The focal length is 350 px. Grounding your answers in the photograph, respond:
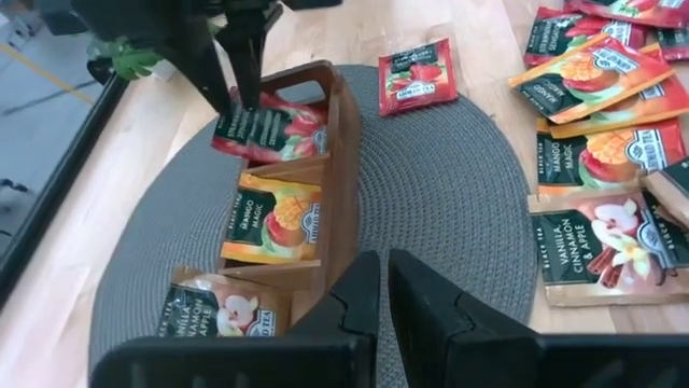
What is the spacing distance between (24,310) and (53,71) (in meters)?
3.483

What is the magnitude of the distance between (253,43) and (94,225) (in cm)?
29.4

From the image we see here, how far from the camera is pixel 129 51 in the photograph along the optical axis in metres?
0.409

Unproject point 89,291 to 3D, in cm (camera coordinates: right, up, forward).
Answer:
(-24.5, -8.9, 32.8)

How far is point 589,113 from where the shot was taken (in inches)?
8.78

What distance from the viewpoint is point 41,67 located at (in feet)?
9.840

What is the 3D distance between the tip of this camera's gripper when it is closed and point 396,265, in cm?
1.8

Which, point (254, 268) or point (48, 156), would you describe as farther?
point (48, 156)

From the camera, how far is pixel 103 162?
0.446 meters

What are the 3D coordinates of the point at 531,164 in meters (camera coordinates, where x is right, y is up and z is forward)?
(0.123, 0.022, 0.232)

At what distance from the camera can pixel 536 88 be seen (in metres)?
0.250

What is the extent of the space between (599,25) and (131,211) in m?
0.458

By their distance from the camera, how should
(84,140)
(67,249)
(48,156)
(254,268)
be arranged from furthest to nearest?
(48,156) > (84,140) > (67,249) > (254,268)

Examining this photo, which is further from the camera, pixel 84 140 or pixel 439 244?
pixel 84 140

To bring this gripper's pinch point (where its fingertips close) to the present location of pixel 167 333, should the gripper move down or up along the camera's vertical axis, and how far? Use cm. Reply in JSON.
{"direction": "down", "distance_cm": 5.2}

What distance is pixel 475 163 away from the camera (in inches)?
9.75

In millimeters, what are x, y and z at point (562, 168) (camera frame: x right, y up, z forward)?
(136, 18, 219)

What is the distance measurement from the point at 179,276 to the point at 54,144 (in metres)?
2.766

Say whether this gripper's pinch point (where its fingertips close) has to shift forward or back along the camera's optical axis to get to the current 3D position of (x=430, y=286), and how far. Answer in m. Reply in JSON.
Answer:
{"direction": "back", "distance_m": 0.031}

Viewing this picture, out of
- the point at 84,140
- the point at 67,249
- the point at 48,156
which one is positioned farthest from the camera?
the point at 48,156

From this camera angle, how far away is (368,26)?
0.387 meters

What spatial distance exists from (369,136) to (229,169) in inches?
5.71

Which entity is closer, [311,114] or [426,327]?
[426,327]

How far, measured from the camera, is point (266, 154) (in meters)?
0.264

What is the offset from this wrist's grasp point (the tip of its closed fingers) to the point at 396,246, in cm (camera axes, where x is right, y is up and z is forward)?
(2.3, -1.4, 12.8)

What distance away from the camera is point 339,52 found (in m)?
0.381

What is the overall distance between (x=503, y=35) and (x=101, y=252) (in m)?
0.436
